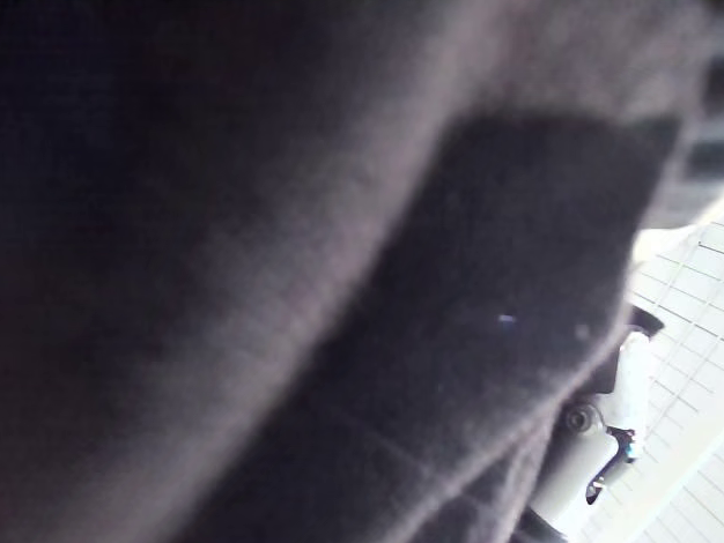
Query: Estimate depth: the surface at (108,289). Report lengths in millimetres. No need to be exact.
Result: about 60 millimetres
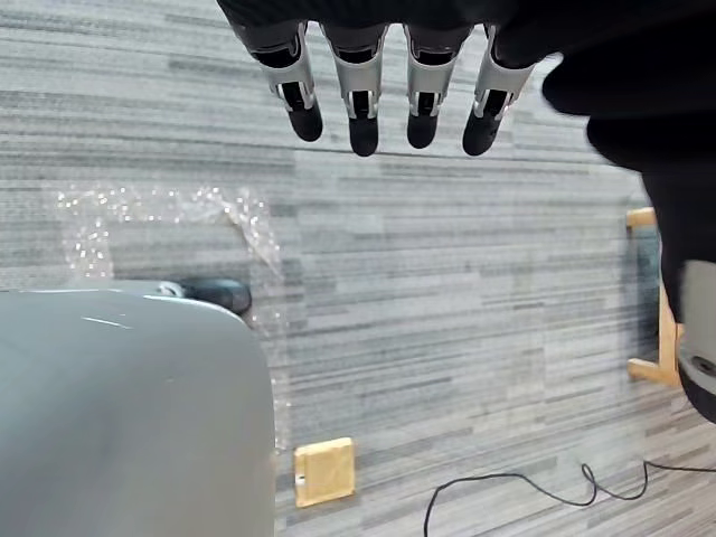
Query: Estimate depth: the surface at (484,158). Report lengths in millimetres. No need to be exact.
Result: about 737 millimetres
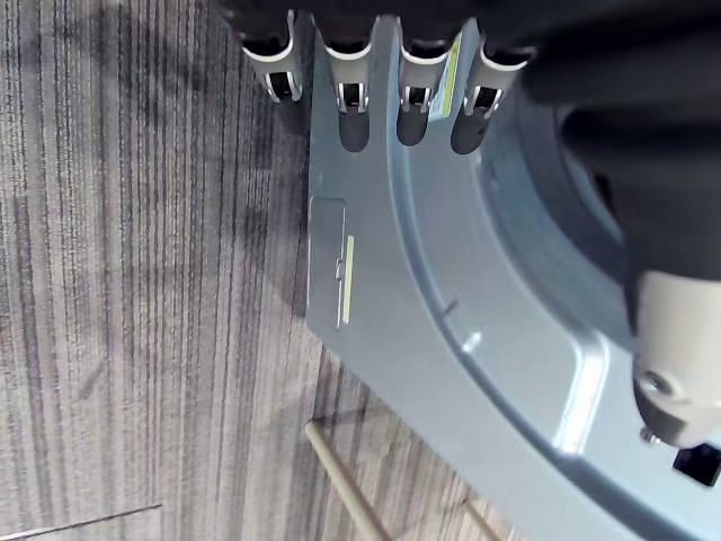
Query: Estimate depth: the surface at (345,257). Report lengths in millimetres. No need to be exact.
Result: about 374 millimetres
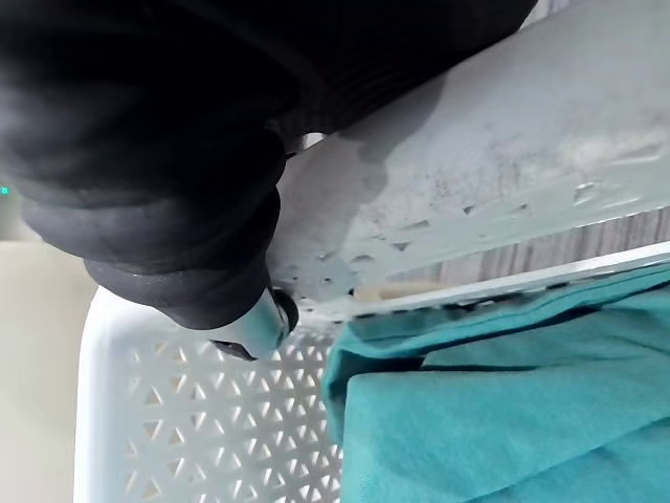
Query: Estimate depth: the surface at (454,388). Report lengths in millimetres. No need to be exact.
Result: about 123 millimetres
